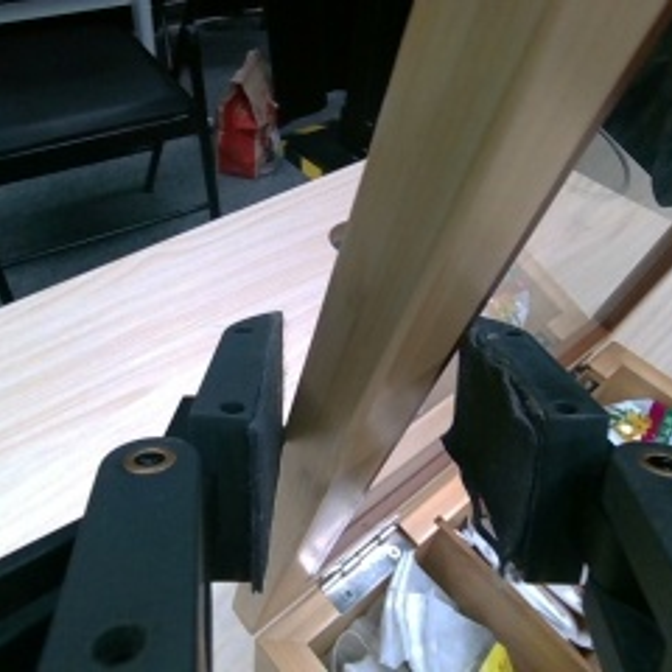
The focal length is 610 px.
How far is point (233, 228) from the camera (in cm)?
47.4
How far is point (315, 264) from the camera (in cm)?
45.1
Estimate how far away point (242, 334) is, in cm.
9.9
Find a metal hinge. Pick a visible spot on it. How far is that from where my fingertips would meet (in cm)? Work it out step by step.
Where the fingertips would meet: at (373, 376), depth: about 11.4 cm
Metal hinge: at (365, 567), depth: about 21.8 cm
Forward = object depth - fingertip depth = 21.8 - 11.4 = 10.4 cm
Right of the fingertips: about 0.6 cm
Down from the fingertips: about 7.6 cm
Total distance = sqrt(forward^2 + right^2 + down^2) = sqrt(10.4^2 + 0.6^2 + 7.6^2) = 12.9 cm
